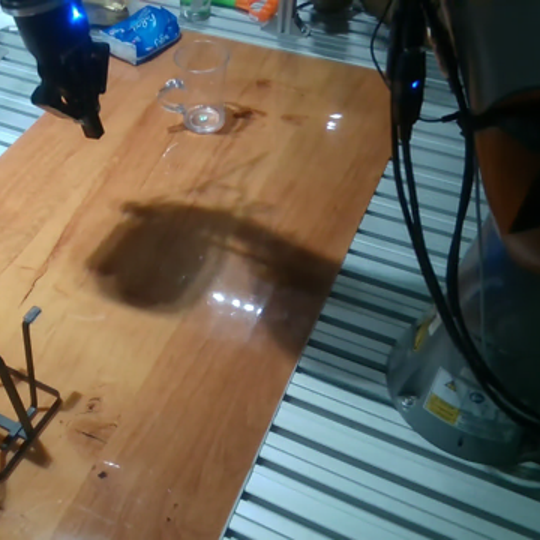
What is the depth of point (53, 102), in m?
0.754
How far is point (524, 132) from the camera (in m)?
0.487
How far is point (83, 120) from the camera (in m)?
0.814
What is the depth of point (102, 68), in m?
0.813
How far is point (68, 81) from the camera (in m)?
0.769
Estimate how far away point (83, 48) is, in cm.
77.8
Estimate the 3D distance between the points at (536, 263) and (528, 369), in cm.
19.0
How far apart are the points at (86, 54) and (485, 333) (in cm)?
51.3
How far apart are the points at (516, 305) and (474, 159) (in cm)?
19.8
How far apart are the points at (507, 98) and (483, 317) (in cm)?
25.4
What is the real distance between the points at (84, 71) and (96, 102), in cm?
4.3
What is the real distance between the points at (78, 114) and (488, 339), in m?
0.498
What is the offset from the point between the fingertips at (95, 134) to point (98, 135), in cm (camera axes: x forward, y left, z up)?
-1.2, -0.5, -0.4
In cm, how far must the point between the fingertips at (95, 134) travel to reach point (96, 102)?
4.4
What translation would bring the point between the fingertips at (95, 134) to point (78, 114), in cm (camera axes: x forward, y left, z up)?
-5.3, 1.2, 1.2
